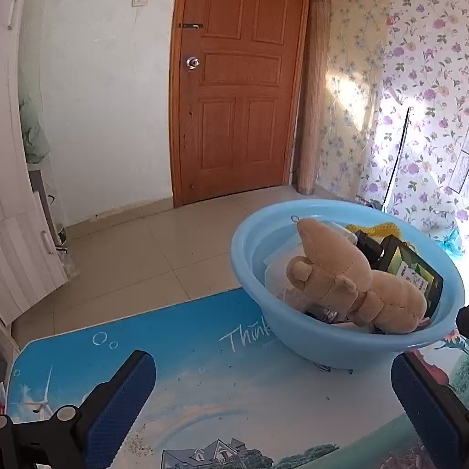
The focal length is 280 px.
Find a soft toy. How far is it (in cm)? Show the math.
Location: (335, 276)
Edges: (333, 310), (367, 261)
Size in pixels = sqrt((367 - 333)^2 + (310 - 261)^2) = 60 px
True size ≈ 4.2 cm
Depth = focal length * true size / size in pixels = 280 * 4.2 / 60 = 19.6 cm
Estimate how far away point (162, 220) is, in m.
1.577
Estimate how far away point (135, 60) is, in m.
1.014
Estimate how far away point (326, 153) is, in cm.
181.9
